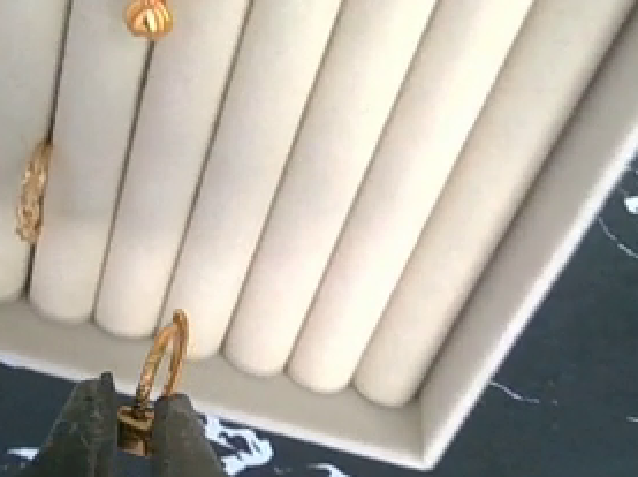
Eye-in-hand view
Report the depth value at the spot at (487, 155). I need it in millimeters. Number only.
174
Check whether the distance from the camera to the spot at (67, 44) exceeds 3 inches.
yes
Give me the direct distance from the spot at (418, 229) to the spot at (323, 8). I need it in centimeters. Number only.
4.8
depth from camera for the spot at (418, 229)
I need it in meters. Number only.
0.183
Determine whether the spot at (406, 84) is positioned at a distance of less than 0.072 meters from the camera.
no
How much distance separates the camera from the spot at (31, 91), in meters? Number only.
0.167
